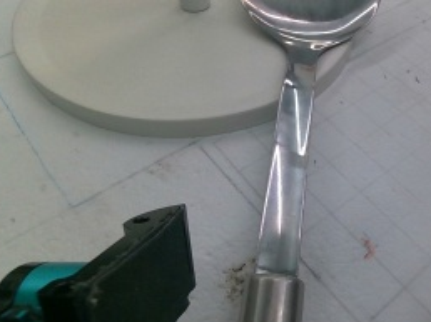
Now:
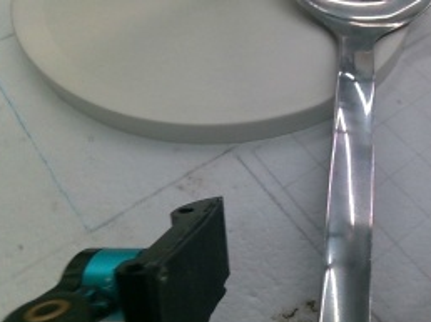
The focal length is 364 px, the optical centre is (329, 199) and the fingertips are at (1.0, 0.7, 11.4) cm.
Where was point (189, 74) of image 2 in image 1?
[162, 80]
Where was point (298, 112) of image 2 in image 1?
[253, 109]
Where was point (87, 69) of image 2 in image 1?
[75, 78]
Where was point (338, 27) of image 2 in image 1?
[287, 42]
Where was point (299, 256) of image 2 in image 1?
[249, 224]
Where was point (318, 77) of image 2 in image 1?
[269, 82]
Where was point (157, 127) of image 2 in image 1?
[133, 123]
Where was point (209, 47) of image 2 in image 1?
[180, 59]
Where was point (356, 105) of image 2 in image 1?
[293, 115]
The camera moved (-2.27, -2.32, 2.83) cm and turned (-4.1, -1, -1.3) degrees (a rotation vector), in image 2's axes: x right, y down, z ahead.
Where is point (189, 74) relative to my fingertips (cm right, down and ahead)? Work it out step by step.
Match in image 1: (162, 80)
Lens distortion: small
With the camera's turn undone = (162, 80) rotated by (4.1, 1, 1.3) degrees = (168, 48)
Shift in y = 48 − 74 = -26 px
Pixels from centre = 48 − 199 = -151 px
Depth = (focal length × move down − pixels from centre × move ahead) ÷ shift = (364 × (-2.32) − (-151) × 2.83) ÷ (-26) = (-844.48 − (-427.33)) ÷ (-26) = -417.15 ÷ (-26) = 16.0 cm
Right of the camera = (x − centre x) × depth ÷ focal length = (189 − 329) × 16.0 ÷ 364 = -6.2 cm
Down from the camera = (y − centre y) × depth ÷ focal length = (74 − 199) × 16.0 ÷ 364 = -5.5 cm
Offset = (right, down, depth) − fingertips = (-6.2, -5.5, 16.0) − (1.0, 0.7, 11.4) = (-7.2, -6.2, 4.6) cm
Is that point where the fingertips would close? no
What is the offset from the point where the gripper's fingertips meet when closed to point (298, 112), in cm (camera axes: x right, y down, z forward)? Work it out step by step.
Match in image 1: (253, 109)
Lens distortion: small
With the camera's turn undone = (253, 109) rotated by (4.1, 1, 1.3) degrees = (260, 80)
Shift in x = 260 − 298 = -38 px
Pixels from centre = 260 − 329 = -69 px
Depth = (focal length × move right − pixels from centre × move ahead) ÷ shift = (364 × (-2.27) − (-69) × 2.83) ÷ (-38) = (-826.28 − (-195.27)) ÷ (-38) = -631.01 ÷ (-38) = 16.6 cm
Right of the camera = (x − centre x) × depth ÷ focal length = (298 − 329) × 16.6 ÷ 364 = -1.4 cm
Down from the camera = (y − centre y) × depth ÷ focal length = (112 − 199) × 16.6 ÷ 364 = -4.0 cm
Offset = (right, down, depth) − fingertips = (-1.4, -4.0, 16.6) − (1.0, 0.7, 11.4) = (-2.4, -4.7, 5.2) cm
Is that point where the fingertips would close? no
